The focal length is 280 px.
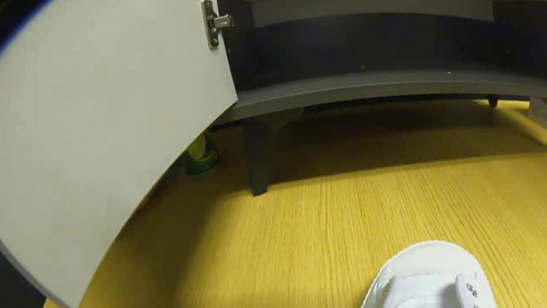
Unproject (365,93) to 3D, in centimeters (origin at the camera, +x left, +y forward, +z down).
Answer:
(-7.9, 23.8, -6.6)

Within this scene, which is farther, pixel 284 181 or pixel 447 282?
pixel 284 181

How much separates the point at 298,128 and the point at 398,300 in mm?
424

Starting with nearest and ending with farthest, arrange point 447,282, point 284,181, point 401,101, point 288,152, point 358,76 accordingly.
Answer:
point 447,282
point 358,76
point 284,181
point 288,152
point 401,101

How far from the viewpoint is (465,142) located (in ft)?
1.09

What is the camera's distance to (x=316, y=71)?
0.36 metres

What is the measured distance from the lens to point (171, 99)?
0.17 metres

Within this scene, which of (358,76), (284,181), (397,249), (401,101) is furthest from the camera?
(401,101)

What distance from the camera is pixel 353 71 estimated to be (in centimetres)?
31.9

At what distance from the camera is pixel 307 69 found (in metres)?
0.40

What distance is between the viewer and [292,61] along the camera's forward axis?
18.90 inches

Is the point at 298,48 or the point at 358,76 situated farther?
the point at 298,48

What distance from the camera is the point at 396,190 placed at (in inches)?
10.67

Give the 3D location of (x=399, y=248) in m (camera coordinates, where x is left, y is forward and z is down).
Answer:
(-0.104, 0.199, 0.088)

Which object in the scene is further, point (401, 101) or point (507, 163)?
point (401, 101)

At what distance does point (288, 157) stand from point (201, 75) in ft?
0.73

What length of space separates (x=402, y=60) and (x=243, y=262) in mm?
383

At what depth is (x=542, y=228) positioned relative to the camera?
0.16 meters

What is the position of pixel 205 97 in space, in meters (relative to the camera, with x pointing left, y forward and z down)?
(0.058, 0.220, -0.054)

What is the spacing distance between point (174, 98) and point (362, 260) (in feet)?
0.66

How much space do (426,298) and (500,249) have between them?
0.13 metres

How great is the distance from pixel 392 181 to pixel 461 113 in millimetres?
289

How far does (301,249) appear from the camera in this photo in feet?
0.76
